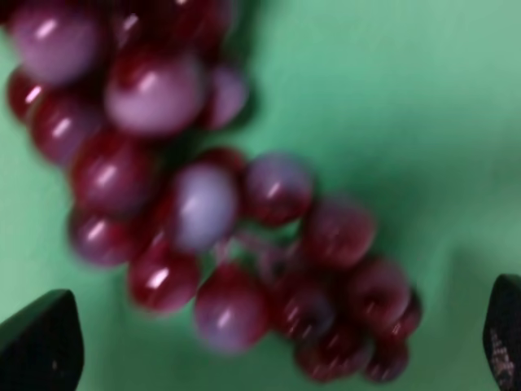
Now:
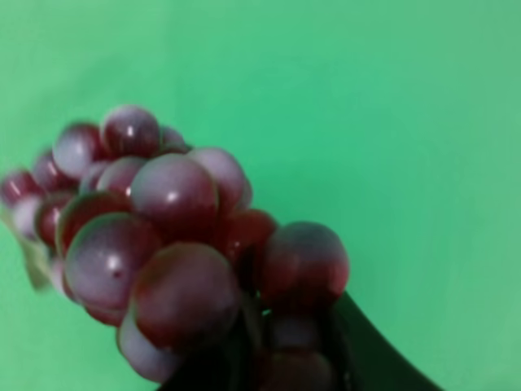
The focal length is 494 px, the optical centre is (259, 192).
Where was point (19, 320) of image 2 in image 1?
out of view
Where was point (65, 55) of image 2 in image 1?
[355, 122]
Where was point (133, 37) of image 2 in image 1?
[494, 113]
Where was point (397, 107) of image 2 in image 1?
out of view
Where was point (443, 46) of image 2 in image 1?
out of view
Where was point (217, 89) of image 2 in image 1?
out of view
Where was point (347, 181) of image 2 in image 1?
out of view
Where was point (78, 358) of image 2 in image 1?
out of view
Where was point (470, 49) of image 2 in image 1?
out of view
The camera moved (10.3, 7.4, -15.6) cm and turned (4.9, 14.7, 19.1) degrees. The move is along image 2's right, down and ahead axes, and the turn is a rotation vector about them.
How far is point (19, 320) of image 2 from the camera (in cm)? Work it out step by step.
In image 1: out of view, so can't triangulate
Depth ~ 32.0 cm
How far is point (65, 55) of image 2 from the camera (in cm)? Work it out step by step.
In image 1: (355, 122)
Lens distortion: small
With the camera's turn undone = (355, 122) rotated by (-4.9, -14.7, -19.1) degrees = (208, 159)
Disparity in x = 208 - 65 = 143 px
Pixels from centre = 208 - 259 = -51 px
Depth = (focal length * move right - pixels from centre * move ahead) / disparity = (494 * 10.3 - (-51) * (-15.6)) / 143 = (5088.2 - 795.6) / 143 = 4292.6 / 143 = 30.0 cm
